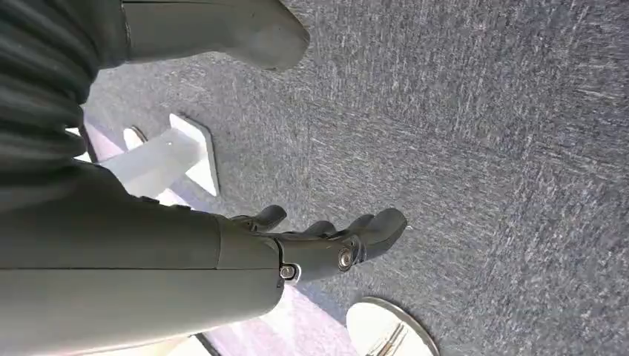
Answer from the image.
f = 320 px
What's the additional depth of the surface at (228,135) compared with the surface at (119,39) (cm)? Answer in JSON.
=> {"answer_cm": 88.1}
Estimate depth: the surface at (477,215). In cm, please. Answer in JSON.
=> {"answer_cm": 61.6}
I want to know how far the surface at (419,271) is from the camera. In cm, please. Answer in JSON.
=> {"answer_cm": 77.0}
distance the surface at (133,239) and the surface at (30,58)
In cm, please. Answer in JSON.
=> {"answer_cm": 10.4}
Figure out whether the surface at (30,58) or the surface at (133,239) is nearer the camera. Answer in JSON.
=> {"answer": "surface at (30,58)"}
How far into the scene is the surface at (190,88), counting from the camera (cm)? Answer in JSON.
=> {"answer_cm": 109.2}
